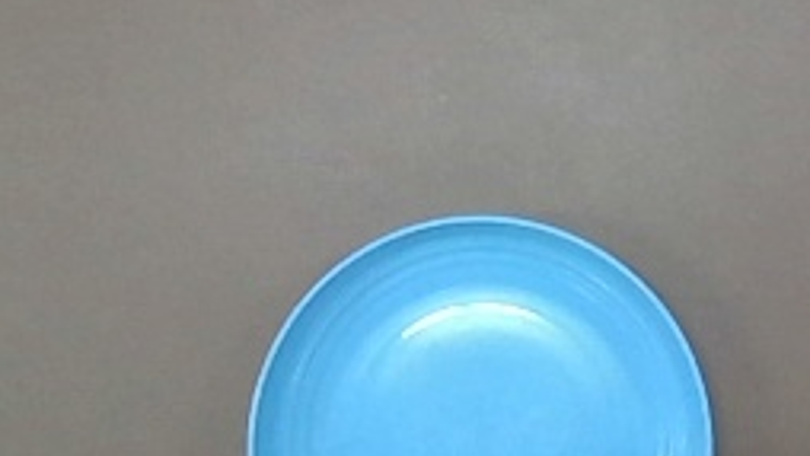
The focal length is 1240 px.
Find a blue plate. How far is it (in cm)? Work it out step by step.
Location: (479, 419)
Opposite edges: (250, 451), (709, 451)
Size in pixels = 709 - 250 = 459 px
Actual size ≈ 19.6 cm
Distance from the camera = focal length × actual size / size in pixels = 1240 × 19.6 / 459 = 52.9 cm
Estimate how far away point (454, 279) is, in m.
0.545
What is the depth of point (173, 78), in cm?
56.2
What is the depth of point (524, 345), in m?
0.545
